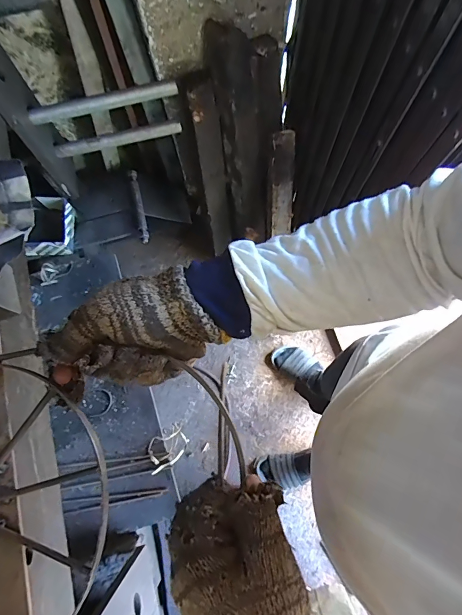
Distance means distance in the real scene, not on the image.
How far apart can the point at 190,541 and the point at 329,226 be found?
26.4 centimetres

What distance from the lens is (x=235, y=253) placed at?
1.006ft

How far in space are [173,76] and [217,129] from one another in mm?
150

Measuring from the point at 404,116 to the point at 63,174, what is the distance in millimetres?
628

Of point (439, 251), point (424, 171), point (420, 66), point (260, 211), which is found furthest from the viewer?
point (260, 211)

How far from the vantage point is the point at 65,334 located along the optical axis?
0.987ft

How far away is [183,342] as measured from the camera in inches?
12.29

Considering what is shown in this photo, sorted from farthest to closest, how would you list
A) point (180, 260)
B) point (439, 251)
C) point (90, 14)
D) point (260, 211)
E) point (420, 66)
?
point (180, 260), point (260, 211), point (90, 14), point (420, 66), point (439, 251)

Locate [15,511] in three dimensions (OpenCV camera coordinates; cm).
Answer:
(-17.4, 16.5, 30.3)

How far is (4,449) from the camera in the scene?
1.018 ft

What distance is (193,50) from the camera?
0.832 m

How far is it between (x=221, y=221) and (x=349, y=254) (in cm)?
90.7

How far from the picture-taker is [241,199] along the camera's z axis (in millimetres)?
1103

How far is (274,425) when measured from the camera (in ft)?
4.164

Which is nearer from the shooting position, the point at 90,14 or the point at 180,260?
the point at 90,14

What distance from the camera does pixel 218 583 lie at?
24.8cm

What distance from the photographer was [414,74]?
496 millimetres

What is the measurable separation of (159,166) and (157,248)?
281 mm

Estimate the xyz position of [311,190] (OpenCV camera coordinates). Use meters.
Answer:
(0.262, -0.382, 1.225)

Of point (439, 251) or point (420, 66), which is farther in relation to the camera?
point (420, 66)

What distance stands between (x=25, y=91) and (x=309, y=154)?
0.727m

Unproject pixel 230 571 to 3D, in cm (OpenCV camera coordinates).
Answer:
(0.0, 17.9, 25.5)
